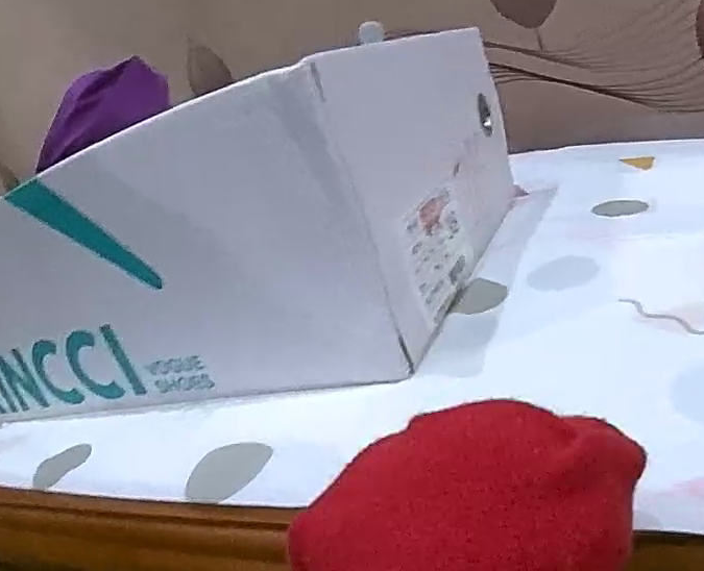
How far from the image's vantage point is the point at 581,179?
1.292 feet

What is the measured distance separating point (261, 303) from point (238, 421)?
0.04 meters

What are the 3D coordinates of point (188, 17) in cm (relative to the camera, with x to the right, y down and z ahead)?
(-16.0, -25.7, 55.6)

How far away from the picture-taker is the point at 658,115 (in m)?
0.44

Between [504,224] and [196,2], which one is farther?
[196,2]

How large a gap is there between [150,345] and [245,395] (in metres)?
0.05

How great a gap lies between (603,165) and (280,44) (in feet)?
0.97

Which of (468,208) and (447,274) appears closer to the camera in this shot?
(447,274)

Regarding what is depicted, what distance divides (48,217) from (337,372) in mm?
137

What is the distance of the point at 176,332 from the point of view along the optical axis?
0.814 ft

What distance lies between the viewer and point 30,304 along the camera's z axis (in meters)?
0.28

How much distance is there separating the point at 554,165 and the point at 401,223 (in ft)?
0.82

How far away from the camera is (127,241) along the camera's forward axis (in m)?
0.23

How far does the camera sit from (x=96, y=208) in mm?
233

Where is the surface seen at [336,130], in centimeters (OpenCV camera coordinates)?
(-0.6, -4.8, 19.5)

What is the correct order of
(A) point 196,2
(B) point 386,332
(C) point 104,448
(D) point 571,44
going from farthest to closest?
(A) point 196,2, (D) point 571,44, (C) point 104,448, (B) point 386,332

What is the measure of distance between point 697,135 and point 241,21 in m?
0.39

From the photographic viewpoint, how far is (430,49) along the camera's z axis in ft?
0.93

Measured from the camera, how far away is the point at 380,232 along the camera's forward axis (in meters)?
0.21

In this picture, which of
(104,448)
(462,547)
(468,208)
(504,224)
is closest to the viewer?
(462,547)

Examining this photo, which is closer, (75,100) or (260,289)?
(260,289)

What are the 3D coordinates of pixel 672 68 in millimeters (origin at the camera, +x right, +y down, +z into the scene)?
(220, -173, 412)

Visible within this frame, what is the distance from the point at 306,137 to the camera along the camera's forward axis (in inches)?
7.69
